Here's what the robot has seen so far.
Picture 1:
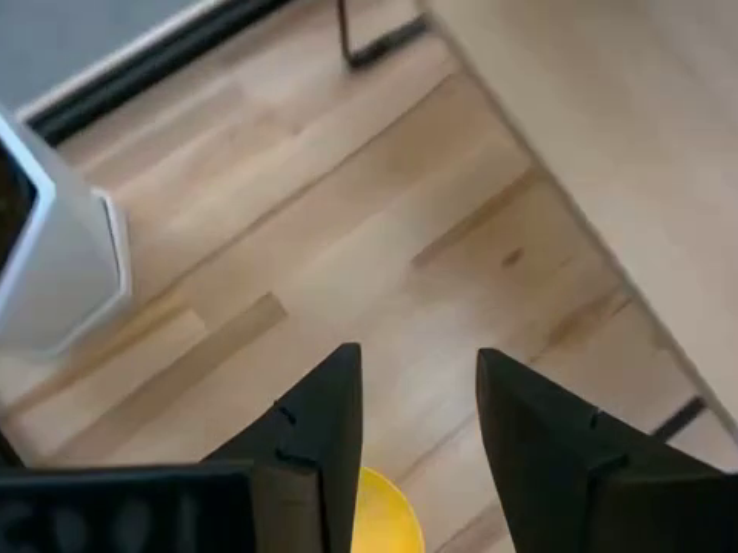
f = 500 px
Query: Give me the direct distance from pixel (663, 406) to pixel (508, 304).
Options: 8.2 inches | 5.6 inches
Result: 5.6 inches
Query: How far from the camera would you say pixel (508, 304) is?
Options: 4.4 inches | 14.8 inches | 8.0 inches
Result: 14.8 inches
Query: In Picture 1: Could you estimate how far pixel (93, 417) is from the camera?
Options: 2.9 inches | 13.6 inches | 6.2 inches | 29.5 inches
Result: 13.6 inches
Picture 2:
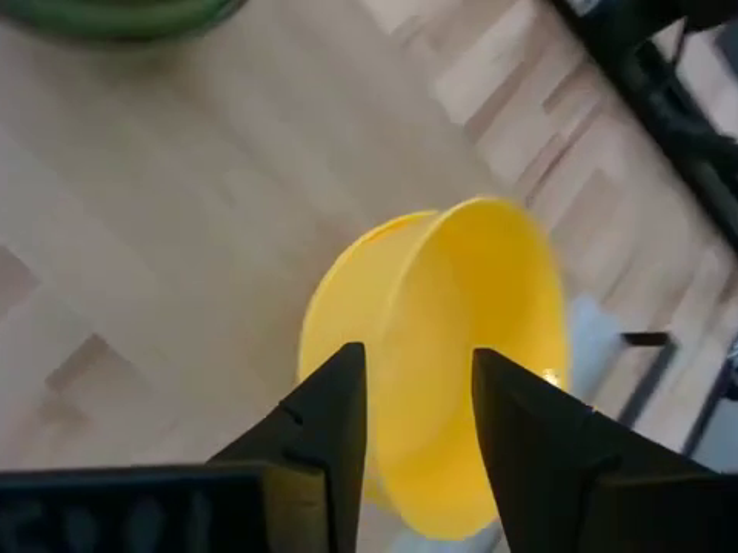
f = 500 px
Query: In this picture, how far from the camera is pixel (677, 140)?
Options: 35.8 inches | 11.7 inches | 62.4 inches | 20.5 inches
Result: 20.5 inches
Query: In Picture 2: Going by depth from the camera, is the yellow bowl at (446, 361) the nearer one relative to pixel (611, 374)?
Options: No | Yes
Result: Yes
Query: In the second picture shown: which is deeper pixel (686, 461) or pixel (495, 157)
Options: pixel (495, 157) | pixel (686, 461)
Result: pixel (495, 157)
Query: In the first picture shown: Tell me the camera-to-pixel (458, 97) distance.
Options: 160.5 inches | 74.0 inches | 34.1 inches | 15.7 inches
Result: 15.7 inches
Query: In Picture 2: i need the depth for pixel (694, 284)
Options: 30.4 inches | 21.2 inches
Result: 21.2 inches
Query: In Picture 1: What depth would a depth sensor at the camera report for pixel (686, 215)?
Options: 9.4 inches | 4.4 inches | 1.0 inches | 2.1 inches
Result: 9.4 inches
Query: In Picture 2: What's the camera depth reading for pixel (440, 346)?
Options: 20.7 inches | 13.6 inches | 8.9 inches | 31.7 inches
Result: 8.9 inches
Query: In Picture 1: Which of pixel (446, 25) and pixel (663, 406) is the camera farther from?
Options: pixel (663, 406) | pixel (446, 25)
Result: pixel (663, 406)
